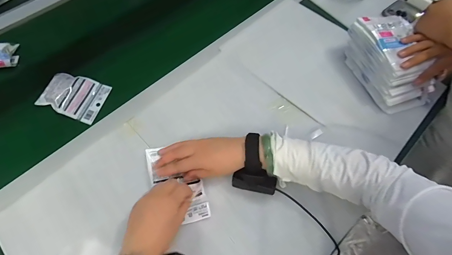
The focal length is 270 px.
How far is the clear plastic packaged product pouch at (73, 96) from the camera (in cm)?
58.0
